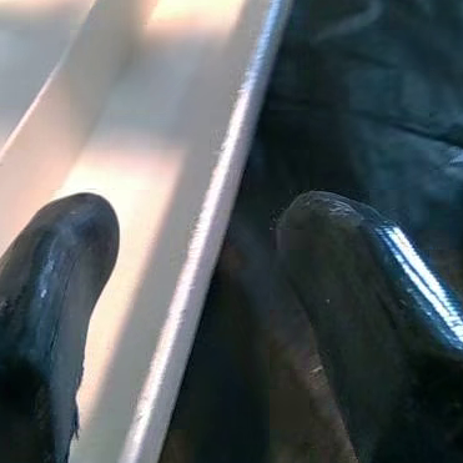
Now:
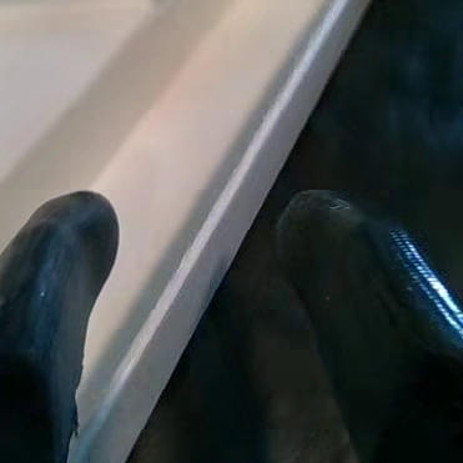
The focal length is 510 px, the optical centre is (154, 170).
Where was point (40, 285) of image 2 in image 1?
on the gripper
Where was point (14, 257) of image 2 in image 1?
on the gripper
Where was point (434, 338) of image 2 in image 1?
on the gripper
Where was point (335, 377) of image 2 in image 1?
on the gripper
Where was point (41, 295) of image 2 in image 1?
on the gripper
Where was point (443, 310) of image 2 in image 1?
on the gripper
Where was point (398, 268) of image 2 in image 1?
on the gripper
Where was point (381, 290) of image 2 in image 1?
on the gripper
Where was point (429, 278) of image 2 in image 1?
on the gripper
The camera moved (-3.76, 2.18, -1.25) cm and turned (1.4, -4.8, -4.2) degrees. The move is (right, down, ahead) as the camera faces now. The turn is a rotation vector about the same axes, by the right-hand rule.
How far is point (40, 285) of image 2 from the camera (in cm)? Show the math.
Match in image 1: it moves with the camera, so can't triangulate
Estimated depth ≈ 6.6 cm
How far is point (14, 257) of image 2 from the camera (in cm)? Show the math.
Match in image 1: it moves with the camera, so can't triangulate
Estimated depth ≈ 7.0 cm
